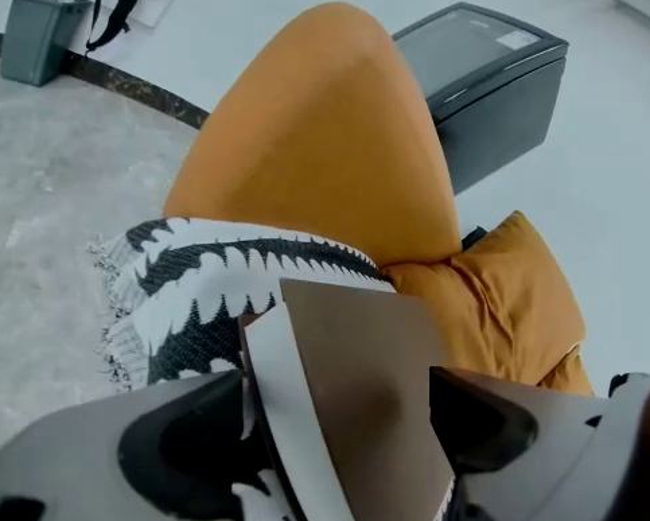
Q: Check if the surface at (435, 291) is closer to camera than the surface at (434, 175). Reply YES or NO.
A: NO
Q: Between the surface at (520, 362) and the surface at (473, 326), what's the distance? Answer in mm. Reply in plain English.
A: The surface at (520, 362) and the surface at (473, 326) are 176 mm apart.
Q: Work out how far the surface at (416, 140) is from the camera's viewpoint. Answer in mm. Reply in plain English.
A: The estimated depth of the surface at (416, 140) from the camera is 144 mm.
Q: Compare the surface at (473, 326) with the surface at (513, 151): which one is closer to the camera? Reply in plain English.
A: Of the surface at (473, 326) and the surface at (513, 151), nearest the camera position is the surface at (473, 326).
